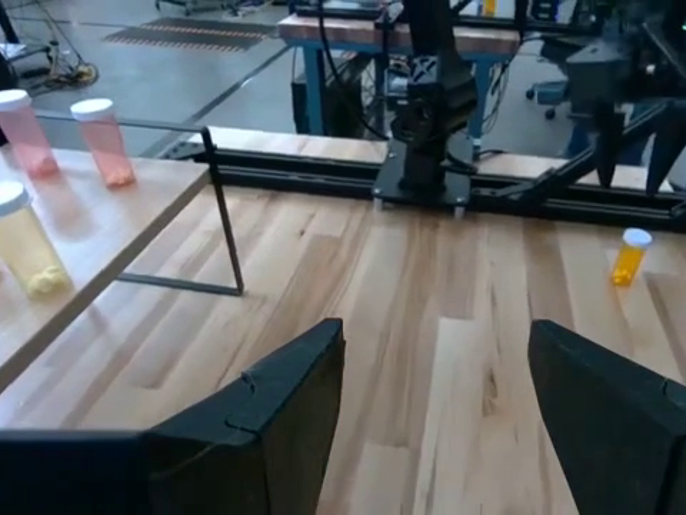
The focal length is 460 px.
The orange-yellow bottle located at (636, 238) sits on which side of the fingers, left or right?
right

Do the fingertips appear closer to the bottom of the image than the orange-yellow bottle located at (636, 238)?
yes

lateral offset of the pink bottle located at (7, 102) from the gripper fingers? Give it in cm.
29.7 to the left

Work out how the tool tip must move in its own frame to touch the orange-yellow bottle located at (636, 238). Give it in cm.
22.8 to the right, 8.4 down, 35.6 forward

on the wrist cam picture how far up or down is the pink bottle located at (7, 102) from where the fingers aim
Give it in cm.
5.0 up

